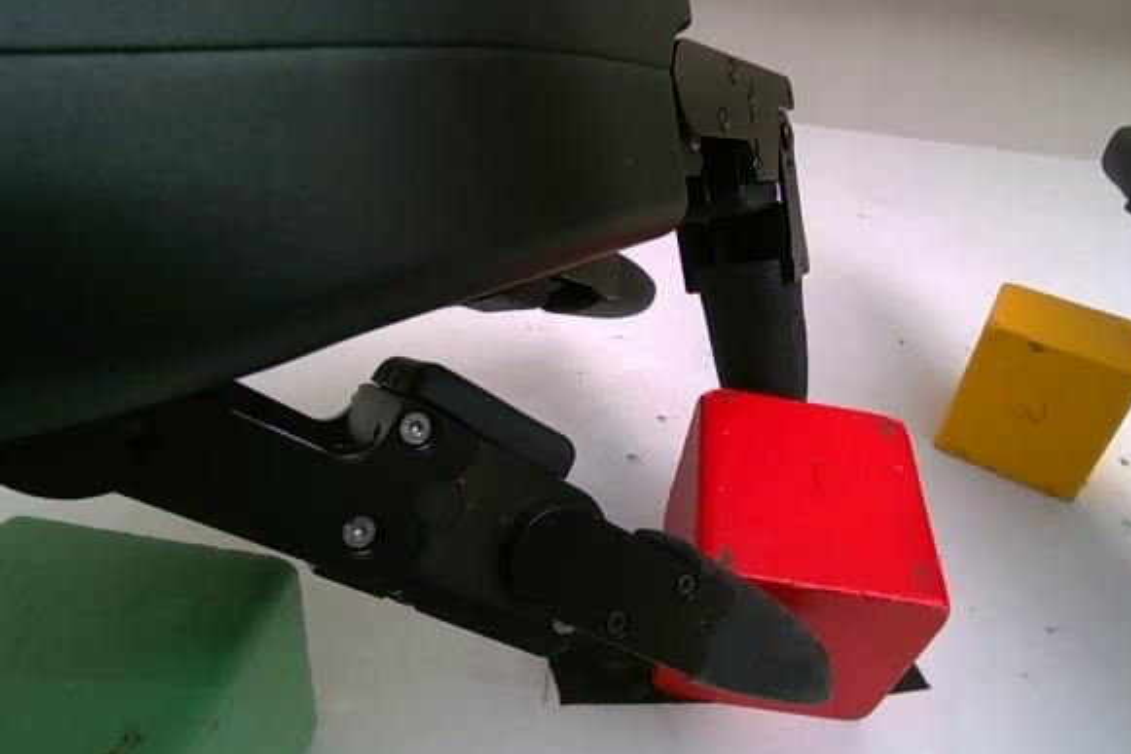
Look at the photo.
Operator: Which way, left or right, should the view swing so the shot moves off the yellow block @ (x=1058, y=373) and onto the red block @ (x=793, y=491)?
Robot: left
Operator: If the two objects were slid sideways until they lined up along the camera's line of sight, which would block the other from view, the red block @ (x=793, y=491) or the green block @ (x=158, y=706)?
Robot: the green block
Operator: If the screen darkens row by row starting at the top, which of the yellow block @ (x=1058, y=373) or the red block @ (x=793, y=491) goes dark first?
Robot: the yellow block
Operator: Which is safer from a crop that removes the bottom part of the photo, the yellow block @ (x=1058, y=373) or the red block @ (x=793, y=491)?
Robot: the yellow block
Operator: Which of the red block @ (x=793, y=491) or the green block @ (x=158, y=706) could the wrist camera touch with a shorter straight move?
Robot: the green block
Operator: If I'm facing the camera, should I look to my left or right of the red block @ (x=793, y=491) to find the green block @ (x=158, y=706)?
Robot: right
